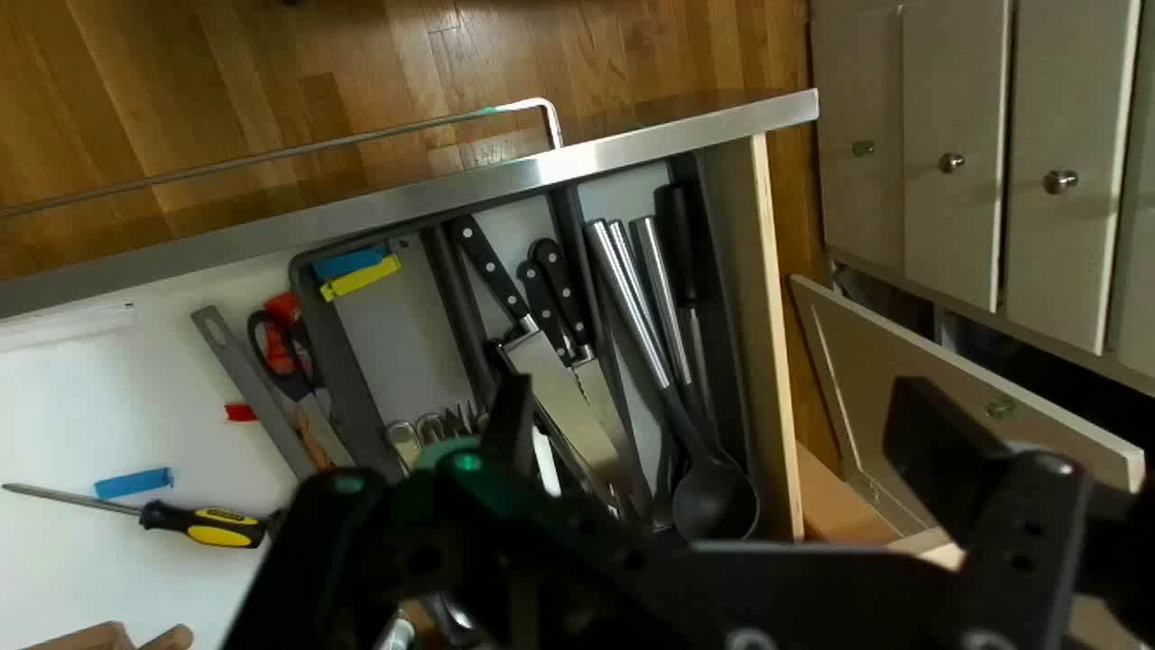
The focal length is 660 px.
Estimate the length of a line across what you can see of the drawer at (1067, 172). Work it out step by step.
Actual span: about 14.4 cm
Edges: (1010, 167), (1121, 177)
Span in pixels = sqrt((1121 - 1010)^2 + (177 - 167)^2) = 111 px
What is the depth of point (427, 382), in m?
0.58
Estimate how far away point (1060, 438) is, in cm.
81.0
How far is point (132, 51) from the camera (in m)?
1.07
